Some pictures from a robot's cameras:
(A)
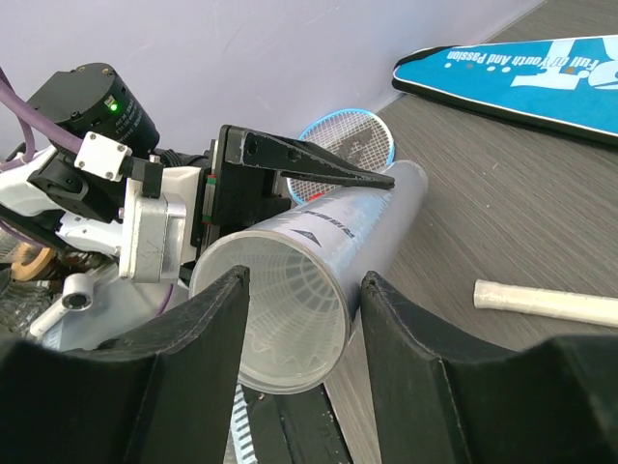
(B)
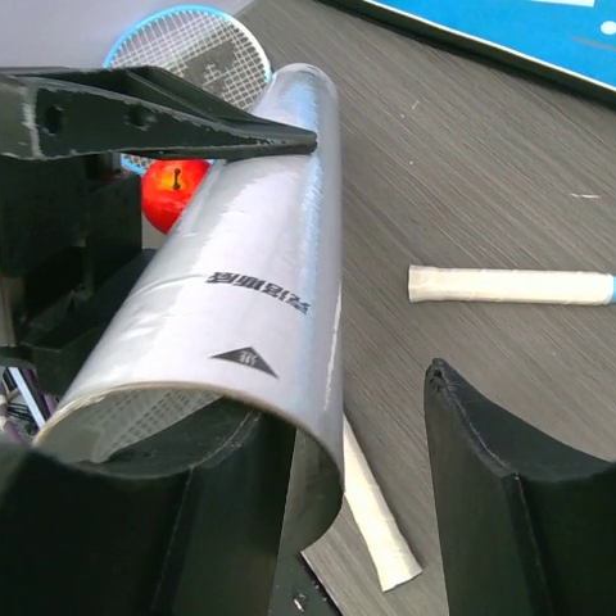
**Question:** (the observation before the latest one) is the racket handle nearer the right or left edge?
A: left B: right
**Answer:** B

